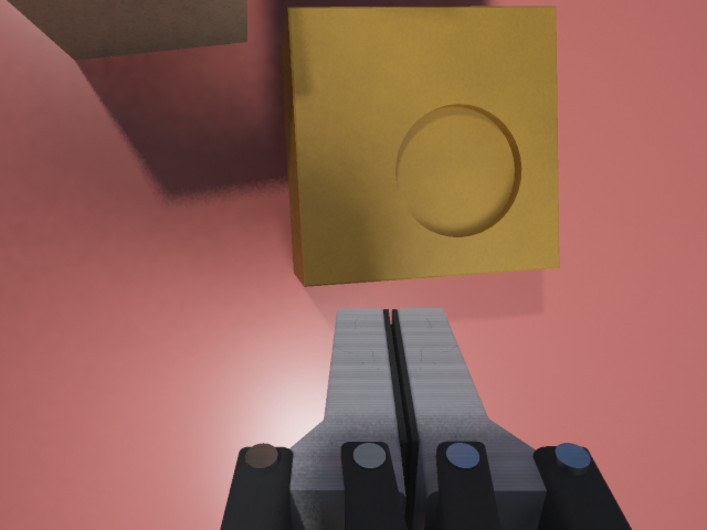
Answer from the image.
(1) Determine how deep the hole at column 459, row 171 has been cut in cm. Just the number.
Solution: 0.4
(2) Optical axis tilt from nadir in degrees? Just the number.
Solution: 12
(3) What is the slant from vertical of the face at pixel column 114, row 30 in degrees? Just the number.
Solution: 0
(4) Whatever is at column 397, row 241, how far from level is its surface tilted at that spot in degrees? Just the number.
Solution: 0
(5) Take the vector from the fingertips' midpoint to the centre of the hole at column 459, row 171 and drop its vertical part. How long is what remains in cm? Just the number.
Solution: 5.1
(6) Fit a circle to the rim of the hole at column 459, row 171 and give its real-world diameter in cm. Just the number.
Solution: 3.7
